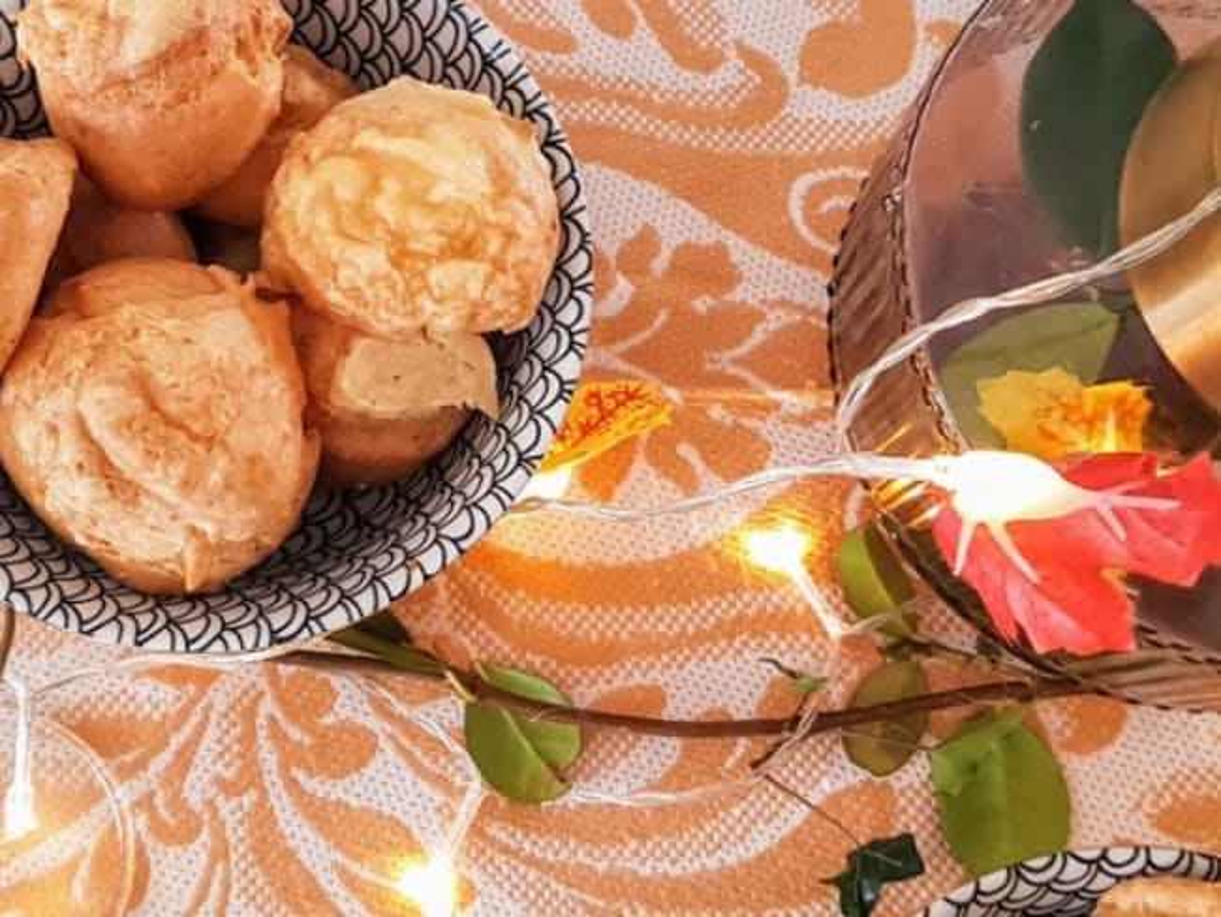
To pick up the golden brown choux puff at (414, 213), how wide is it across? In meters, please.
Approx. 0.050 meters
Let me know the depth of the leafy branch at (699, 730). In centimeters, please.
Approx. 52.9 centimeters
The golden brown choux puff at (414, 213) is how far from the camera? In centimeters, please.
Approx. 44.4 centimeters
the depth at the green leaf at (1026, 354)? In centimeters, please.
Approx. 50.0 centimeters
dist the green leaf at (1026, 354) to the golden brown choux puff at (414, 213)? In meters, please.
Approx. 0.129 meters
